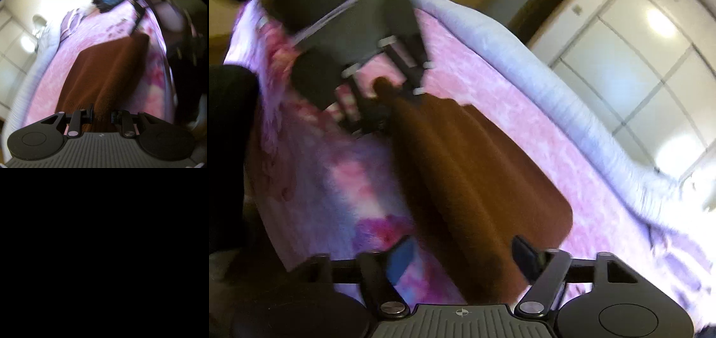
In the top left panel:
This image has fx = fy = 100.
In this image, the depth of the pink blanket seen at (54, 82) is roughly 45.5cm.
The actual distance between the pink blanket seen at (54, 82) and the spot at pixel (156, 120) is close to 48.4cm.
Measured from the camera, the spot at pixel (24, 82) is 62.8cm away.
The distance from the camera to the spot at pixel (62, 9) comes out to 83.4cm.
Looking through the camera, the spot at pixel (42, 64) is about 71.5cm away.
